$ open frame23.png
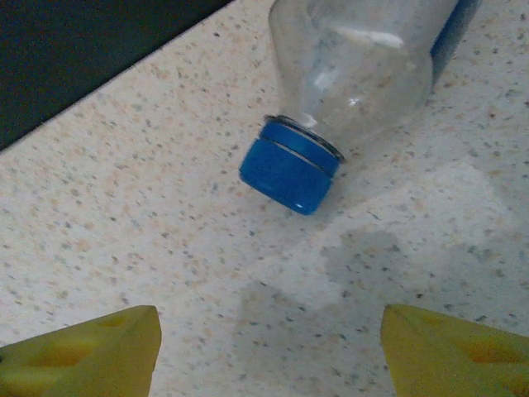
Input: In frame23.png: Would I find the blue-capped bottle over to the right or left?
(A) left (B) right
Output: B
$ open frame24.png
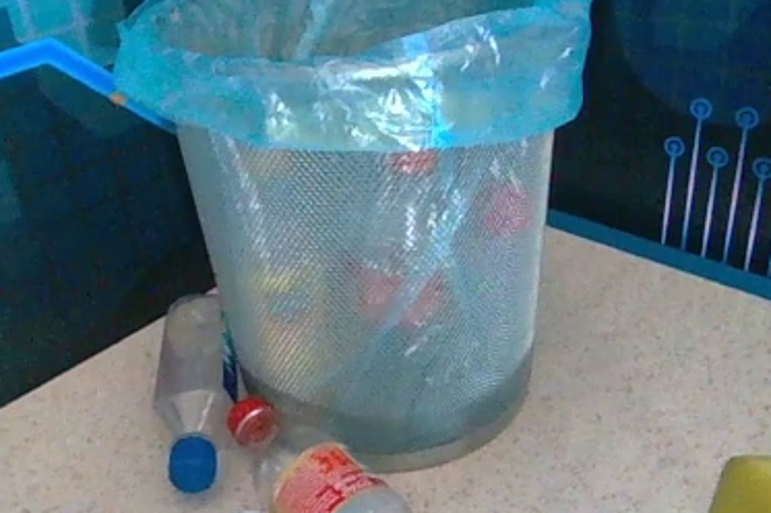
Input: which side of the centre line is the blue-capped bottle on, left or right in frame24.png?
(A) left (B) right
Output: A
